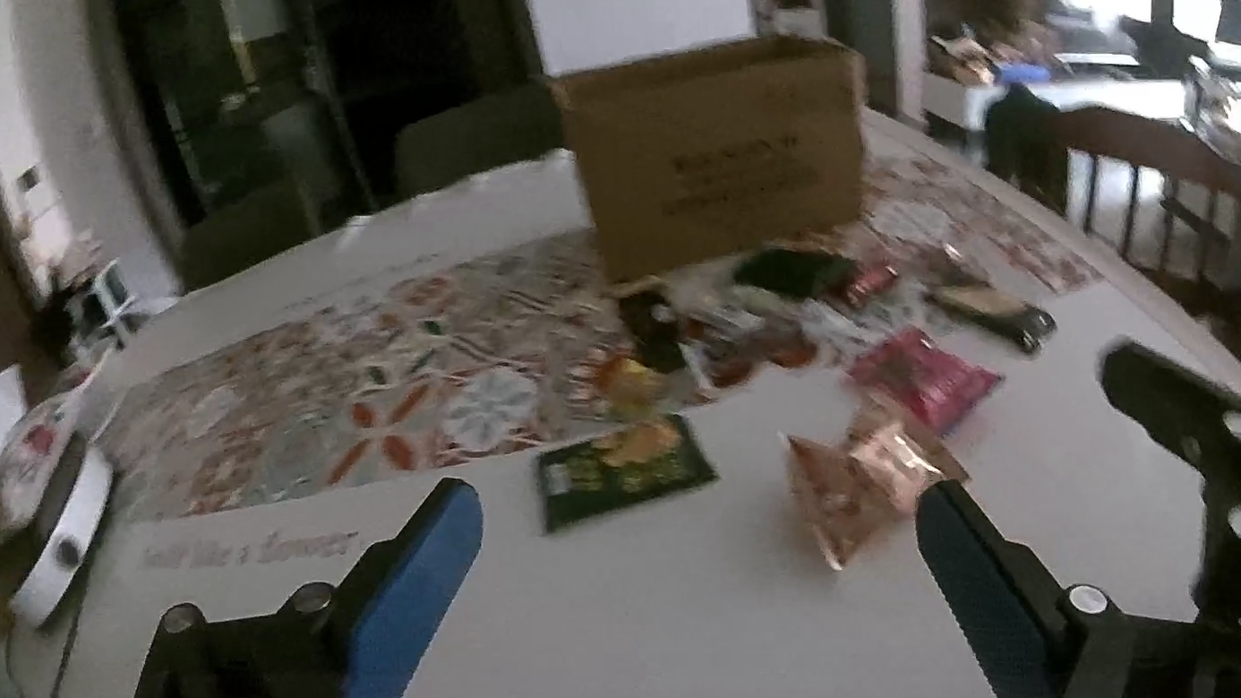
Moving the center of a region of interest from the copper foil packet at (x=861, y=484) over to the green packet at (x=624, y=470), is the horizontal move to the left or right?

left

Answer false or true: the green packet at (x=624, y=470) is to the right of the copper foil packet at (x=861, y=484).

false

